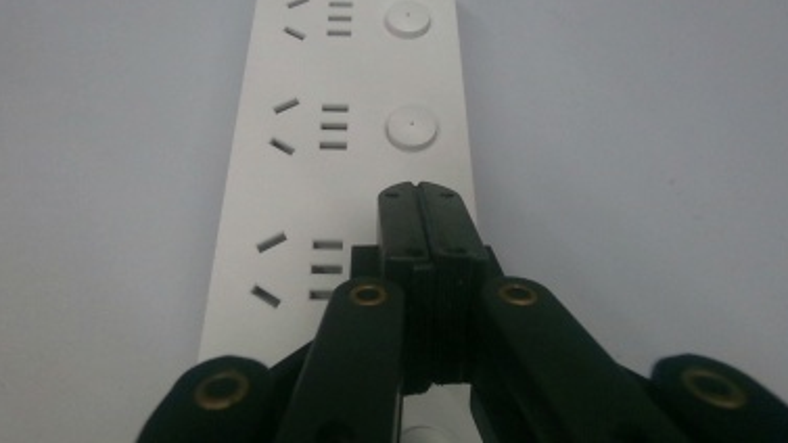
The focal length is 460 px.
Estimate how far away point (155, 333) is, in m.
0.14
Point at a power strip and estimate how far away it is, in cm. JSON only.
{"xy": [350, 124], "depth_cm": 13.1}
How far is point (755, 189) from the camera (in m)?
0.16
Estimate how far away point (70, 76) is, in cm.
17.5
